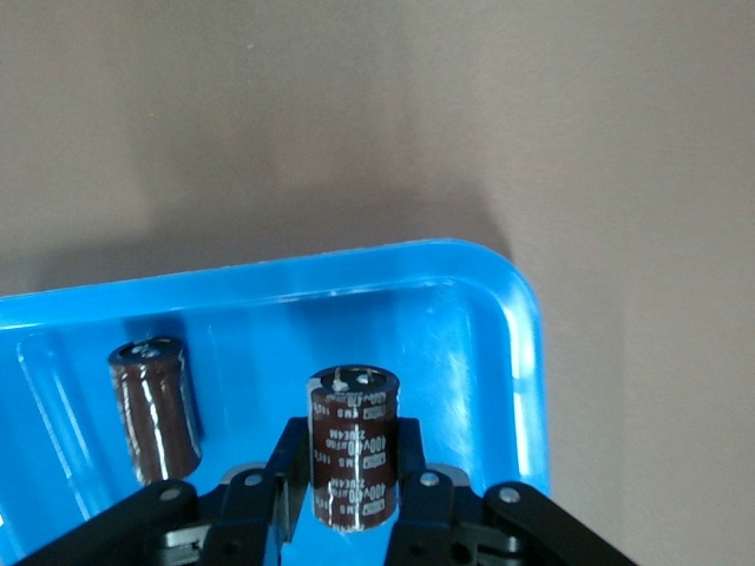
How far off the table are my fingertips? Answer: 53 mm.
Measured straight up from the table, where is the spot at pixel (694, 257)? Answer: 0 mm.
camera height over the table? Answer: 191 mm.
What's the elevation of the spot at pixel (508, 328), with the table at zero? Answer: 34 mm.
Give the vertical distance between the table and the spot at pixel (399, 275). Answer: 33 mm.
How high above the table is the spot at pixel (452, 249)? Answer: 33 mm.
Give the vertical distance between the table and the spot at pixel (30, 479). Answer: 16 mm.
